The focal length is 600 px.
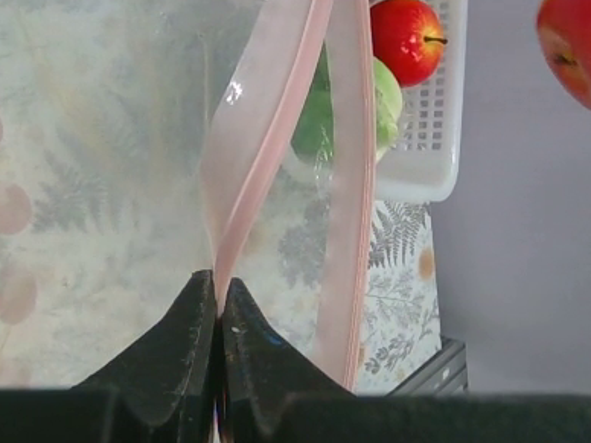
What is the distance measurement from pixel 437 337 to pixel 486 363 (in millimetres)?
94

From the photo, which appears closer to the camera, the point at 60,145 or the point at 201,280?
the point at 201,280

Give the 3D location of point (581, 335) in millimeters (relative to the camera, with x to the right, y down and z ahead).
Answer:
(341, 137, 761)

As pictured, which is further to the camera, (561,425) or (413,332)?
(413,332)

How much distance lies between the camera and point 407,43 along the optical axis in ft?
1.70

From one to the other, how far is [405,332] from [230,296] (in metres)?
0.65

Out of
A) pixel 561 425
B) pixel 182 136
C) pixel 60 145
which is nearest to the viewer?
pixel 561 425

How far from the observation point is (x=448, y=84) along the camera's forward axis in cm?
58.6

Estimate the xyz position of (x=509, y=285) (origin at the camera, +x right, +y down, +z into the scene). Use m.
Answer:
(0.268, 0.081, 0.793)

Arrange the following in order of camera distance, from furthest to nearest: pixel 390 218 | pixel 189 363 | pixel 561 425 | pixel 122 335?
pixel 390 218
pixel 122 335
pixel 189 363
pixel 561 425

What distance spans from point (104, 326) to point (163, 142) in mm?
142

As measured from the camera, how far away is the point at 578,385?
0.78 metres

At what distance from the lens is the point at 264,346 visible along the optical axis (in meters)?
0.10

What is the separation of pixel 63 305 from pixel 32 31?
17.8 cm

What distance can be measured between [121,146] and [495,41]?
0.49 metres

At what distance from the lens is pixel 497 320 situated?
2.687 ft

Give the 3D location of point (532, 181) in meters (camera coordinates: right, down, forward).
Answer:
(0.276, -0.047, 0.738)

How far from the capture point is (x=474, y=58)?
2.413ft

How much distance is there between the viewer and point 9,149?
34.9 cm

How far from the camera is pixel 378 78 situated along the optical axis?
0.50 m

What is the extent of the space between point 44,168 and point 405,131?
363 mm

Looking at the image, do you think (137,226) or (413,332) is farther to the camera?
(413,332)

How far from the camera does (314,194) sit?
0.59 meters
